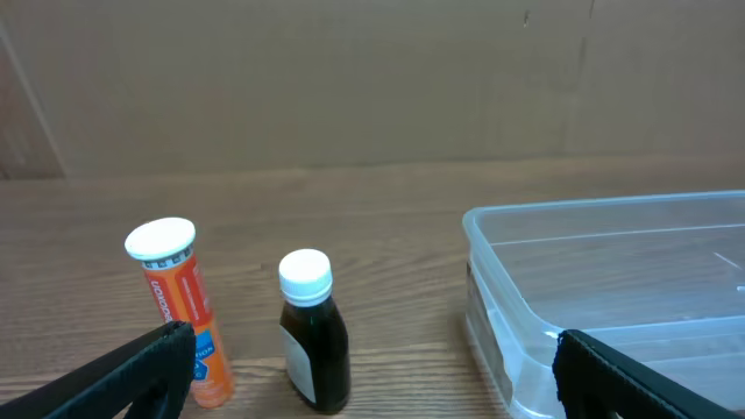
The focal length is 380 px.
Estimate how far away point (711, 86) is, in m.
0.610
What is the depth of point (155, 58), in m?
0.517
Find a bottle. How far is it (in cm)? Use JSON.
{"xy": [314, 331], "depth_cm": 22.0}
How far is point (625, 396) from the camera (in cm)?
7.0
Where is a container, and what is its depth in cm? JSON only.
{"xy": [158, 244], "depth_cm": 19.4}
